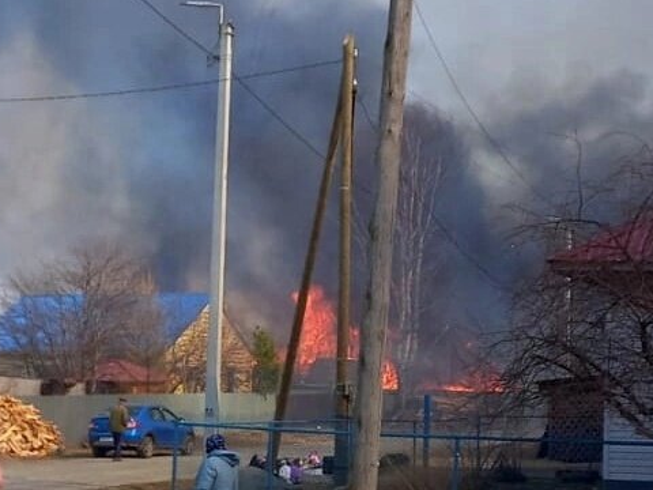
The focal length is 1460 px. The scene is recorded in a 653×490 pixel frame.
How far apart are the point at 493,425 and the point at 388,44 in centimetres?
510

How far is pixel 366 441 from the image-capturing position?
14.0 m

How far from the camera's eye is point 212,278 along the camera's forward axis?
27033mm

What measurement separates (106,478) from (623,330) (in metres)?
15.4

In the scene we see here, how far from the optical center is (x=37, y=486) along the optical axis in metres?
25.5

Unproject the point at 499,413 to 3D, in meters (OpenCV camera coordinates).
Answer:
(1.91, 1.86, 16.22)

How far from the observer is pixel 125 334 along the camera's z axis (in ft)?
188

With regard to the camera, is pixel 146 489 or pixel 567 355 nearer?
pixel 567 355

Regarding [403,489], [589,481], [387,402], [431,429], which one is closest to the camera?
[403,489]

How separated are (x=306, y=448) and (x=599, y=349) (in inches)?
560

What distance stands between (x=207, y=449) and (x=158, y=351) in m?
43.6

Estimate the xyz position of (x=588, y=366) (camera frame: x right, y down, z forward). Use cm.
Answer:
(271, 126, 1524)

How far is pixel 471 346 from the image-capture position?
20.9 metres

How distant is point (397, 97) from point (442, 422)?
6.15 metres

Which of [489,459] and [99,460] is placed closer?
[489,459]

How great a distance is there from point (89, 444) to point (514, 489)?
742 inches

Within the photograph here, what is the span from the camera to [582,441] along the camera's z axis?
48.5 feet

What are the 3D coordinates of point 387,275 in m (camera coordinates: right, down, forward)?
(0.59, 0.30, 14.32)

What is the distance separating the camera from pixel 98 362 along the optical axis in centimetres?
5683

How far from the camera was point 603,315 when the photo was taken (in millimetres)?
15069

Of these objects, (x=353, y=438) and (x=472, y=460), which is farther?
(x=472, y=460)

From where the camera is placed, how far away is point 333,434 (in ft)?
61.4

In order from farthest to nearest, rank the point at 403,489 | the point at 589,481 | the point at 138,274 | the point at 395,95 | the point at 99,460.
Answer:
1. the point at 138,274
2. the point at 99,460
3. the point at 589,481
4. the point at 403,489
5. the point at 395,95
